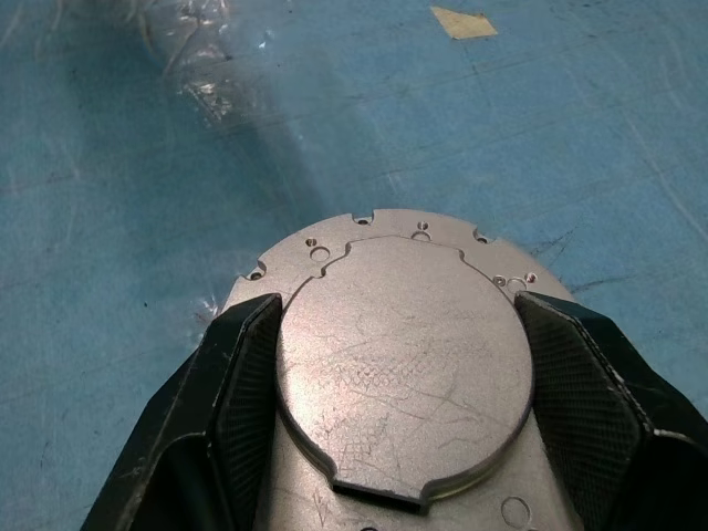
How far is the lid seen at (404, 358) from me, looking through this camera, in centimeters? It's roughly 8.9cm from the lens.
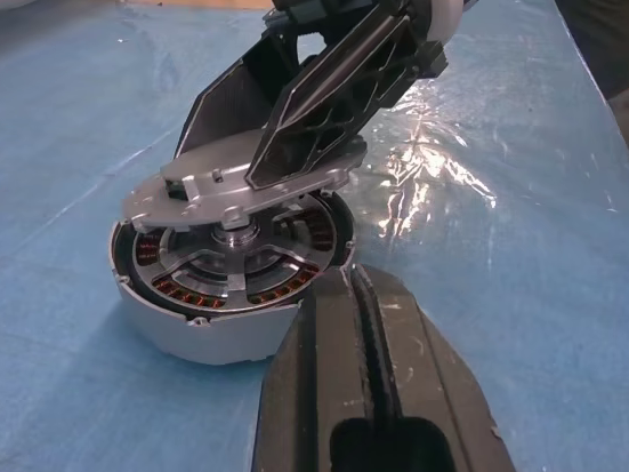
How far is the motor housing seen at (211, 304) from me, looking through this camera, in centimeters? It's roughly 14.5cm from the lens.
